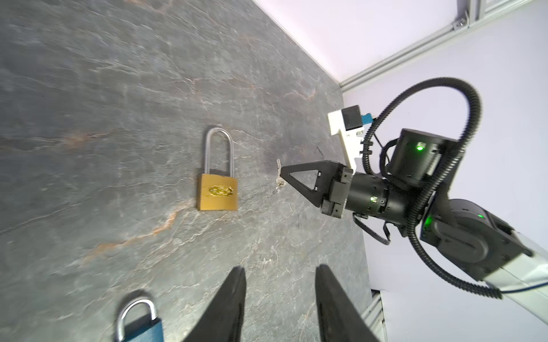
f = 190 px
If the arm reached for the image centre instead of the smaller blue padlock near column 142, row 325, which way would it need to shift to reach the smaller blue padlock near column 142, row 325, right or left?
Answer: Left.
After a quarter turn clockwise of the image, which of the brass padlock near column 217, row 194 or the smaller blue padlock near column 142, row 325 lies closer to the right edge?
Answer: The brass padlock.
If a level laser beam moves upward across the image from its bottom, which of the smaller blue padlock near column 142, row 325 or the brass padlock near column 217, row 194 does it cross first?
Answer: The smaller blue padlock.
